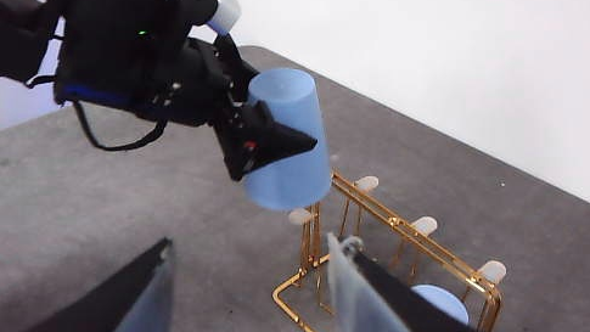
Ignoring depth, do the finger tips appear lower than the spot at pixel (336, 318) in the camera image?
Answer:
no
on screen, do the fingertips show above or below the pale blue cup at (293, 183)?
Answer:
below
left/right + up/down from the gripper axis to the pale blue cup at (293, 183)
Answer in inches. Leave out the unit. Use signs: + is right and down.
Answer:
[1.1, 4.5]
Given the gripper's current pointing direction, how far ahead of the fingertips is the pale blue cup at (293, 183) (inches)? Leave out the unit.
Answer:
11.1
